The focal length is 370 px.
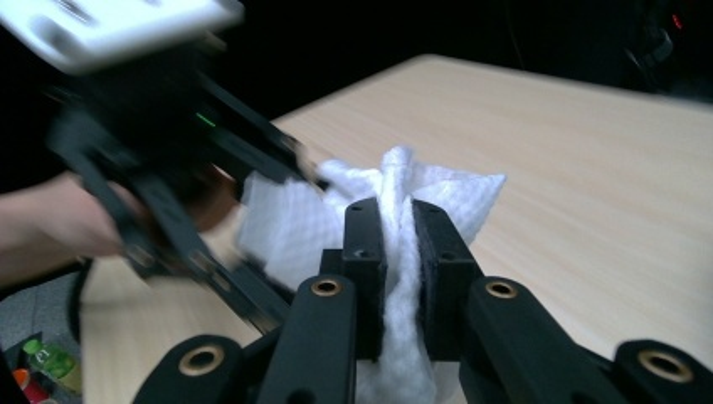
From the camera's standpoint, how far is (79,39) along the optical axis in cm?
11.0

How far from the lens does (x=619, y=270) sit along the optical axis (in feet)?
0.816

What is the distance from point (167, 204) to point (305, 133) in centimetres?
37.7

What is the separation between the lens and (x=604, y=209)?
29.4 centimetres

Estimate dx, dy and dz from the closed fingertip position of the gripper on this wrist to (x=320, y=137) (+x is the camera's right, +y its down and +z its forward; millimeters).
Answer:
(-57, -94, 382)

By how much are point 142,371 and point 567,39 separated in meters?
1.656

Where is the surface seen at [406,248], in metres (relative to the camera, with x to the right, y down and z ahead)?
(0.012, 0.012, 0.091)

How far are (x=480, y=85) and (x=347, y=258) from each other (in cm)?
52.5

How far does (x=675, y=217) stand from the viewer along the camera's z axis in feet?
0.901

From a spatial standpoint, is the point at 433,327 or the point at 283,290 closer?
the point at 433,327

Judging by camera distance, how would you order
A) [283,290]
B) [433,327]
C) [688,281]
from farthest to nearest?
[688,281], [283,290], [433,327]

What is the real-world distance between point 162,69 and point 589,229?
0.301 meters

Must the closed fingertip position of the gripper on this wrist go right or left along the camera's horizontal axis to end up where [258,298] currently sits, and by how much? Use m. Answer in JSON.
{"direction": "left", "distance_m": 0.046}

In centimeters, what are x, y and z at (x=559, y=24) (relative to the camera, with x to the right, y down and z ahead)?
(76.8, -67.1, 137.3)

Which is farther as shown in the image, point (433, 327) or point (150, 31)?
point (150, 31)

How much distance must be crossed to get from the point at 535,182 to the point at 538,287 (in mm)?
123

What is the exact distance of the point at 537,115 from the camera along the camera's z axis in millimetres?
432

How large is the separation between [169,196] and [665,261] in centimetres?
30.6

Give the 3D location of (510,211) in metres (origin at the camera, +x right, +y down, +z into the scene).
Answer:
(0.133, 0.008, 0.314)

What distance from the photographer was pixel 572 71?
1426 millimetres

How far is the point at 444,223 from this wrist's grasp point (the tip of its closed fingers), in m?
0.027

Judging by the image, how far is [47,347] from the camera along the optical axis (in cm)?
92.4

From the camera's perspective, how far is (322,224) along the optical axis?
0.111 meters

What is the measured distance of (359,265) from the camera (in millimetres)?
72

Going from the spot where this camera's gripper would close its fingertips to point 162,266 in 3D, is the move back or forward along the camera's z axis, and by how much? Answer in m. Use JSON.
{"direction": "forward", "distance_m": 0.032}

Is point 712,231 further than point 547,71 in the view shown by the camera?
No

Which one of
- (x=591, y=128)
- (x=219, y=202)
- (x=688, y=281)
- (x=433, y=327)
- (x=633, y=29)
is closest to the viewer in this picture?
(x=433, y=327)
